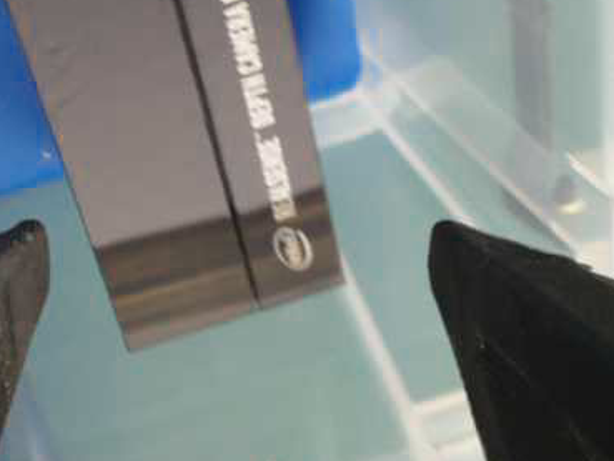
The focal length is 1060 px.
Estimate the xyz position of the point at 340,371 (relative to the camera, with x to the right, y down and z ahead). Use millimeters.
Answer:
(7, 31, 238)

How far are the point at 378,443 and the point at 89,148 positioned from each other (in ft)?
0.277

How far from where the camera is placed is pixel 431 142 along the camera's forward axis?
0.285 m

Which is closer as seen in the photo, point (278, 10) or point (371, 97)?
point (278, 10)

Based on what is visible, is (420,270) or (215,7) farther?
(420,270)

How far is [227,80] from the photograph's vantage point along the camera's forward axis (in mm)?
211

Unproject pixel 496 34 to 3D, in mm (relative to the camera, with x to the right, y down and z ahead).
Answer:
(42, -44, 240)

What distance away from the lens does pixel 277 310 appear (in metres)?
0.259

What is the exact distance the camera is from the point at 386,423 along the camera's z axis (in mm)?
224

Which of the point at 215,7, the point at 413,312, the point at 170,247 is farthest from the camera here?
the point at 413,312

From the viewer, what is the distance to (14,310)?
0.146 m

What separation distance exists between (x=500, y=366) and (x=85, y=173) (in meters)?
0.104

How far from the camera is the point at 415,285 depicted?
259mm

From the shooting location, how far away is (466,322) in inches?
5.90

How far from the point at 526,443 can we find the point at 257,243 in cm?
10.7

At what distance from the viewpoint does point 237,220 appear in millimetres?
228

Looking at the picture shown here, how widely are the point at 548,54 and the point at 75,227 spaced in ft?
0.529

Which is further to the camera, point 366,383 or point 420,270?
point 420,270

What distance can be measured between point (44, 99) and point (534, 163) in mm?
103

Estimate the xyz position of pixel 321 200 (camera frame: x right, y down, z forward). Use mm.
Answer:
(3, -7, 231)

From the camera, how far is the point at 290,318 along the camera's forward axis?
256 mm

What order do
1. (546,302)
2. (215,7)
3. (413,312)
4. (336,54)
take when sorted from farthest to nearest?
1. (336,54)
2. (413,312)
3. (215,7)
4. (546,302)

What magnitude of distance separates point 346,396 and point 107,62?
0.088 m
